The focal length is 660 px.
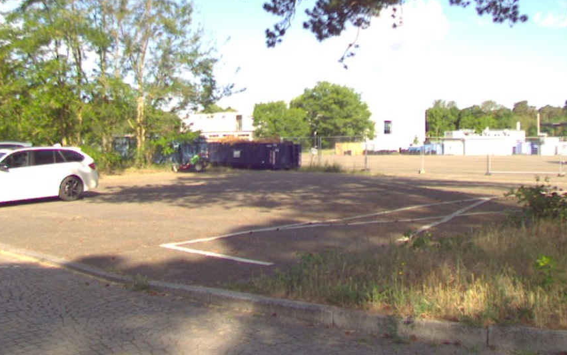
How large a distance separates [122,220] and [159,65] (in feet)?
69.0

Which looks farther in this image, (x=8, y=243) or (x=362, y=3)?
(x=362, y=3)

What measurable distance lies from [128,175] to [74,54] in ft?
17.8

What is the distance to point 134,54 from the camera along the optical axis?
1233 inches

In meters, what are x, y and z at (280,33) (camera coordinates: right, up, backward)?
(-0.07, 3.01, -14.20)

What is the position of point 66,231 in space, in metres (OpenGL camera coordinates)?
(-3.87, -0.92, -11.74)

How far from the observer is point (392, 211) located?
13516mm

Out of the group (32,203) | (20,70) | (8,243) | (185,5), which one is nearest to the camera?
(8,243)

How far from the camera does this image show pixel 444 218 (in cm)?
1235

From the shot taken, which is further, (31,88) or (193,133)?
(193,133)

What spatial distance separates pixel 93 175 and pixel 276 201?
5276mm

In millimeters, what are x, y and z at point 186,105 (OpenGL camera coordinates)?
(-4428, 3146, -29850)

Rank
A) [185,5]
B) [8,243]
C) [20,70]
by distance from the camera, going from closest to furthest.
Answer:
1. [8,243]
2. [20,70]
3. [185,5]

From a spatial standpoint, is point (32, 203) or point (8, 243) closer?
point (8, 243)

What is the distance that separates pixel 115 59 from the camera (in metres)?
28.2

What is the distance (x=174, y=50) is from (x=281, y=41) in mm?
18007

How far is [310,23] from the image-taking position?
14940mm

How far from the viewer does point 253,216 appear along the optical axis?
1326 cm

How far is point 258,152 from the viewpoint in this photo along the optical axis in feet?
127

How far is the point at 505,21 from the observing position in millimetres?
17271

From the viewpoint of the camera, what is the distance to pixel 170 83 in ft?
104

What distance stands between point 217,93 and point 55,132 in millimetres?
7383

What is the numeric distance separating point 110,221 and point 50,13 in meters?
15.7
